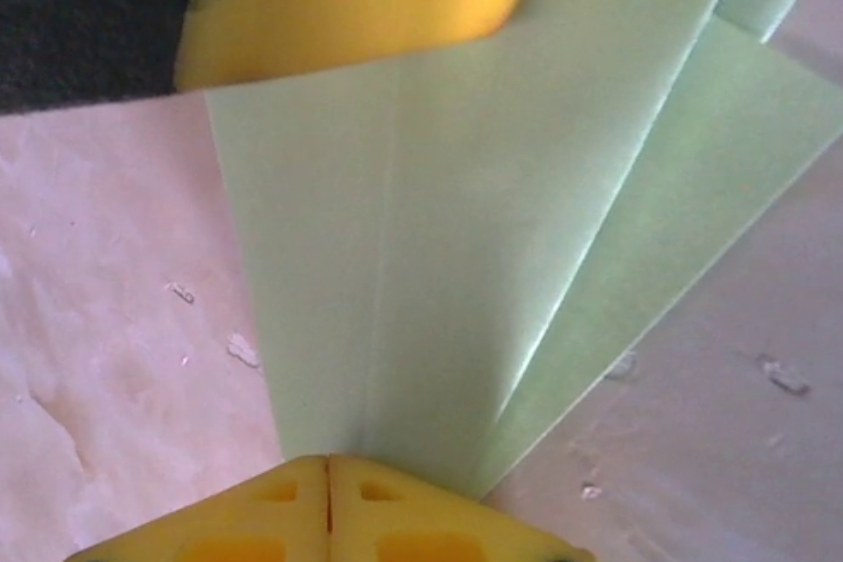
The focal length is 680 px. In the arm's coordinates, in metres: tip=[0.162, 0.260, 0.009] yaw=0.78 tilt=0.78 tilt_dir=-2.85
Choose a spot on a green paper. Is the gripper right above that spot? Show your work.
Green paper: pixel (465, 251)
Going straight down, the gripper lands at: (343, 486)
Gap right in the picture ~ 0.020 m
Gap up in the picture ~ 0.035 m
Picture right, in the arm's axes = (cos(yaw), sin(yaw)) = (cos(0.78), sin(0.78)) = (0.711, 0.703)
Picture up, in the arm's axes = (-sin(yaw), cos(yaw)) = (-0.703, 0.711)
Move = gap right * picture right + gap up * picture up = 0.020 * (0.711, 0.703) + 0.035 * (-0.703, 0.711) = (-0.010, 0.039) m
New position = tip + move = (0.162, 0.260) + (-0.010, 0.039) = (0.152, 0.299) m
Distance to move = sqrt((-0.010)**2 + 0.039**2) = 0.040 m
Lined up (within 0.02 m)? 0.040 >= 0.02, so no
